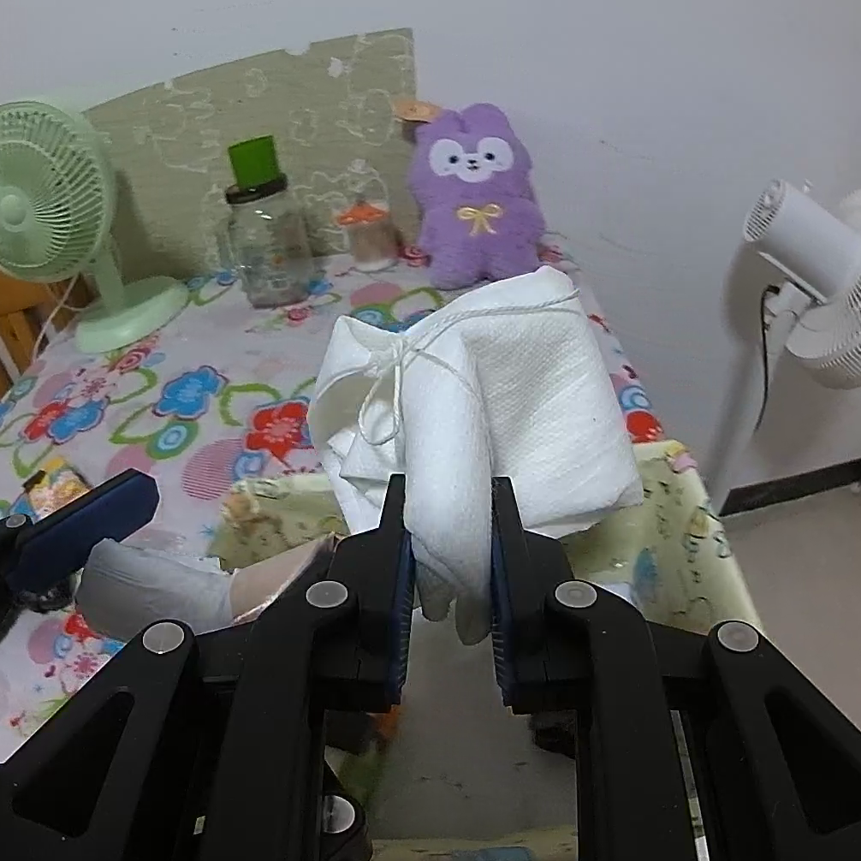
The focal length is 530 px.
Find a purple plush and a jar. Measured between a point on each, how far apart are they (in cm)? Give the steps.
Purple plush: at (478, 203), depth ~ 52.8 cm
Jar: at (269, 254), depth ~ 53.6 cm
Difference in the image plane ~ 22.9 cm
Depth difference = 53.6 - 52.8 = 0.8 cm
Distance = sqrt(difference in the image plane**2 + depth difference**2) = sqrt(22.9**2 + 0.8**2) = 22.9 cm
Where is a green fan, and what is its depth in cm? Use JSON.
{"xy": [42, 211], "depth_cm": 40.2}
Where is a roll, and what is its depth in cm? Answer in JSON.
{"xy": [153, 584], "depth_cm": 11.1}
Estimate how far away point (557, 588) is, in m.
0.078
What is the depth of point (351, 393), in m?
0.124
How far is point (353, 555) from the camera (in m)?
0.089
